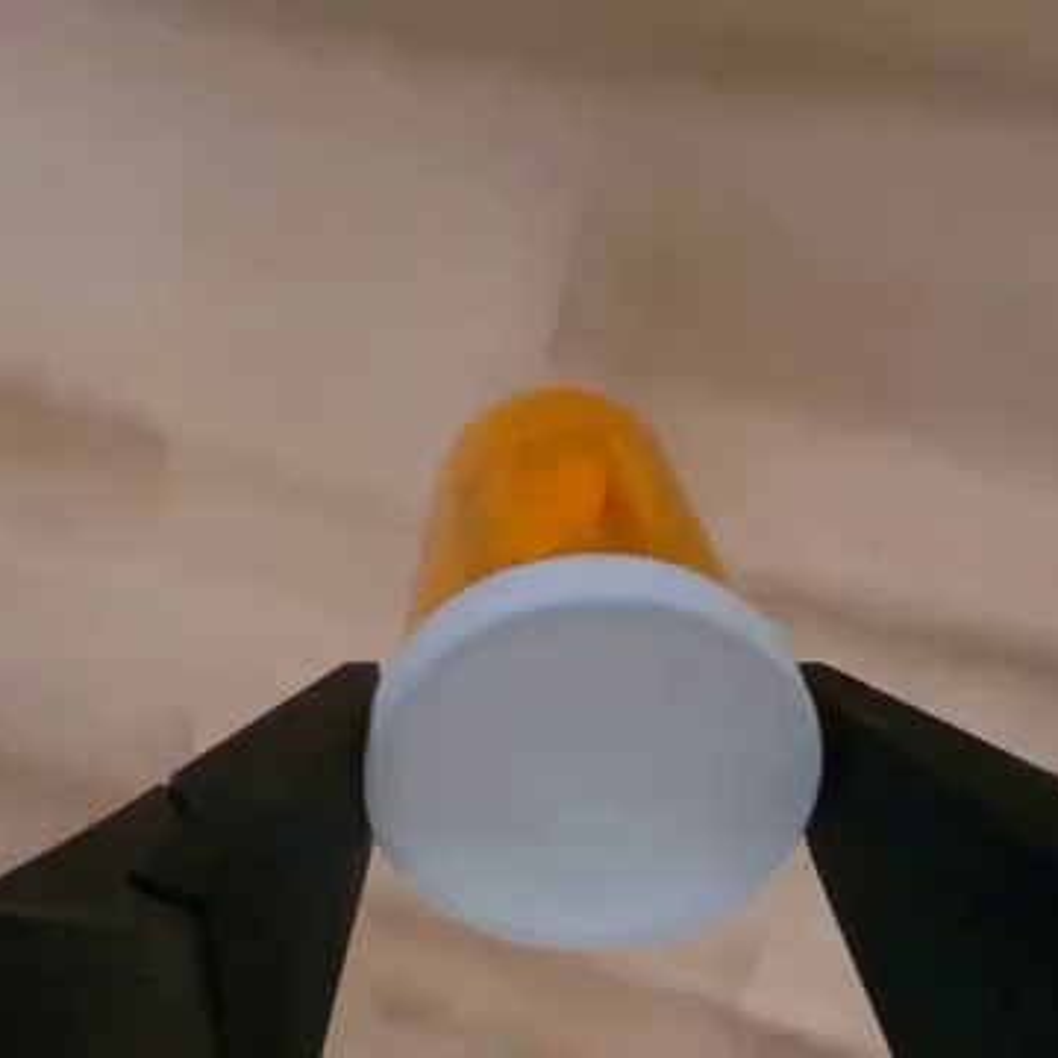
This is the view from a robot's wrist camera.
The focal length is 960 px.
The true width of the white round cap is 4.3 cm.
